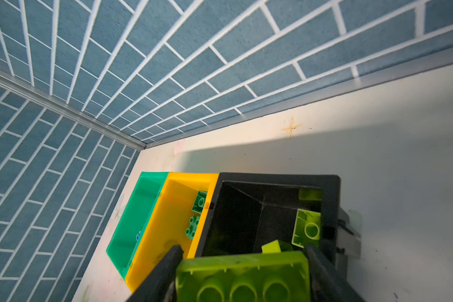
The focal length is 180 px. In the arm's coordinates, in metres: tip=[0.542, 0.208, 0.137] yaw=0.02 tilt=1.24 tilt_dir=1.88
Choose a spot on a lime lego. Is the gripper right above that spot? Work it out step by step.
Lime lego: at (243, 276)
Spot straight below the gripper: (238, 253)
Offset right in the image ≈ 0.011 m
Offset up in the image ≈ -0.011 m
Image right, in the arm's axes = (cos(yaw), sin(yaw)) = (cos(0.02), sin(0.02)) = (1.000, 0.020)
Image up, in the arm's axes = (-sin(yaw), cos(yaw)) = (-0.020, 1.000)
Move = offset right · image right + offset up · image up = 0.011 · (1.000, 0.020) + (-0.011) · (-0.020, 1.000) = (0.011, -0.011) m
New position = tip + move = (0.542, 0.208) + (0.011, -0.011) = (0.553, 0.197) m
Length of the move = √(0.011² + (-0.011)²) = 0.016 m
Lined up (within 0.02 m)? 0.016 < 0.02, so yes
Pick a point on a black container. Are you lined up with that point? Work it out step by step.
Black container: at (278, 178)
Spot straight below the gripper: (238, 253)
Offset right in the image ≈ 0.011 m
Offset up in the image ≈ 0.056 m
Image right, in the arm's axes = (cos(yaw), sin(yaw)) = (cos(0.02), sin(0.02)) = (1.000, 0.020)
Image up, in the arm's axes = (-sin(yaw), cos(yaw)) = (-0.020, 1.000)
Move = offset right · image right + offset up · image up = 0.011 · (1.000, 0.020) + 0.056 · (-0.020, 1.000) = (0.010, 0.056) m
New position = tip + move = (0.542, 0.208) + (0.010, 0.056) = (0.552, 0.264) m
Length of the move = √(0.010² + 0.056²) = 0.057 m
Lined up (within 0.02 m)? 0.057 ≥ 0.02, so no
